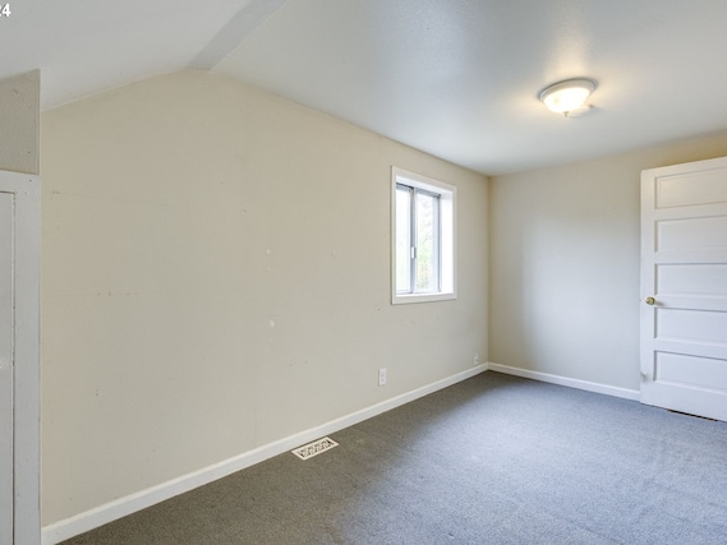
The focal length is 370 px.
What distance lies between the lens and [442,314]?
12.3 feet

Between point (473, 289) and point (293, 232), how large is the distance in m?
2.49

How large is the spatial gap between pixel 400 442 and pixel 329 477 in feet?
2.10

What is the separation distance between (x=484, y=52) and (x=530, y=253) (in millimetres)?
2763

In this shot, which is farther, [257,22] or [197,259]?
[197,259]

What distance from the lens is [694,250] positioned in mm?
3123

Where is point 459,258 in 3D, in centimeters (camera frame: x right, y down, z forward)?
(102, -15, 399)

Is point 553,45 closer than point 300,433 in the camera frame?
Yes

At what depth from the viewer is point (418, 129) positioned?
115 inches

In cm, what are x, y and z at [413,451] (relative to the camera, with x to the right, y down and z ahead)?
(33, 118, 247)

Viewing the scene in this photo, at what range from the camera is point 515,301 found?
14.1ft

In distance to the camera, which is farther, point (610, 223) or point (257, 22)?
point (610, 223)

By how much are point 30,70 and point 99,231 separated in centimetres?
71

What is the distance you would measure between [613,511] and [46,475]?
264cm

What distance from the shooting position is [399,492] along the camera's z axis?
6.61 ft

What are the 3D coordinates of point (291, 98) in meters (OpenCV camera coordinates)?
(-0.46, -1.11, 2.40)

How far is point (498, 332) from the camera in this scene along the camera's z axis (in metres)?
4.42

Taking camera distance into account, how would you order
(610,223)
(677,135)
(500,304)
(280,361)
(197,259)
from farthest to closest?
(500,304) > (610,223) > (677,135) > (280,361) > (197,259)

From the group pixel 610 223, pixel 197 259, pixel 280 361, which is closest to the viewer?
pixel 197 259

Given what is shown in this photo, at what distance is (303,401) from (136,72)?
2.07 m

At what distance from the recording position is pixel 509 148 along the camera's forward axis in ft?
11.1

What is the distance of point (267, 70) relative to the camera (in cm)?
205

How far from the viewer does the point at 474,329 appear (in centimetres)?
424
